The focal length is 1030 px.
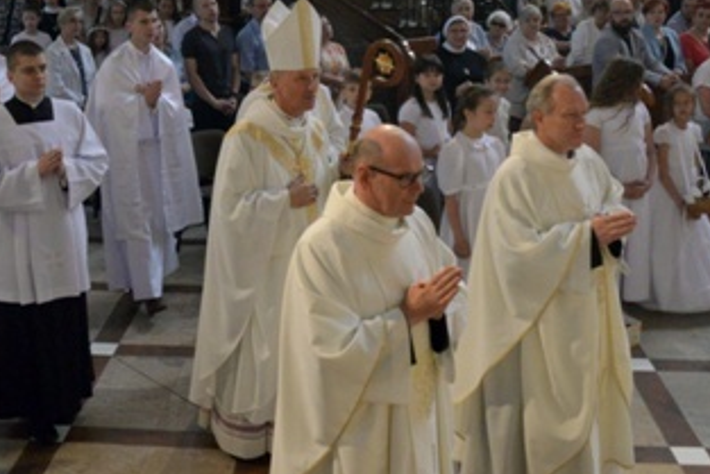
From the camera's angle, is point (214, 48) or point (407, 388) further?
point (214, 48)

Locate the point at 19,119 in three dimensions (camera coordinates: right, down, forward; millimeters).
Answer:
(-1624, -569, 4851)

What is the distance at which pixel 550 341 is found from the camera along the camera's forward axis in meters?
3.99

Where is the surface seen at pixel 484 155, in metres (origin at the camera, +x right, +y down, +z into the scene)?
(0.77, -0.49, 6.24)

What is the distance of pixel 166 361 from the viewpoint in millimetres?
5977

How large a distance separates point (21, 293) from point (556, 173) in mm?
2575

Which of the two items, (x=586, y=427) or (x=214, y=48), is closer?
(x=586, y=427)

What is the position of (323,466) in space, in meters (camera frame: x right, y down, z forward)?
(-0.10, 0.66, 3.04)

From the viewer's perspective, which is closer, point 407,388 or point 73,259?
point 407,388

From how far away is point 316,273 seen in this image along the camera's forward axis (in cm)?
293

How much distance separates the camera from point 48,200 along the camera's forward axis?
16.0 ft

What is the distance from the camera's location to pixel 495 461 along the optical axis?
163 inches

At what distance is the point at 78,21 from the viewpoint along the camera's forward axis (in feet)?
26.4

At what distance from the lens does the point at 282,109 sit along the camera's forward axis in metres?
4.65

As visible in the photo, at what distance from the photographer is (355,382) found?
290 cm

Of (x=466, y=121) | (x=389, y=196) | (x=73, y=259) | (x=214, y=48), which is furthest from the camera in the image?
(x=214, y=48)

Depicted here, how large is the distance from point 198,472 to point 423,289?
233 cm

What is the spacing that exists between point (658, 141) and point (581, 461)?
133 inches

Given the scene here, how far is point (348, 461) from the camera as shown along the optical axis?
9.74 feet

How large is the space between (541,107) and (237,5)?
8984 millimetres

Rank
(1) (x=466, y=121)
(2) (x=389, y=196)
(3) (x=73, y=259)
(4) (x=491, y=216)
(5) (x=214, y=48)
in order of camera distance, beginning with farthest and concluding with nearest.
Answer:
(5) (x=214, y=48) → (1) (x=466, y=121) → (3) (x=73, y=259) → (4) (x=491, y=216) → (2) (x=389, y=196)

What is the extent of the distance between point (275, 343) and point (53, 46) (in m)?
4.34

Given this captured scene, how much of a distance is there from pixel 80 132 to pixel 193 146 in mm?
3053
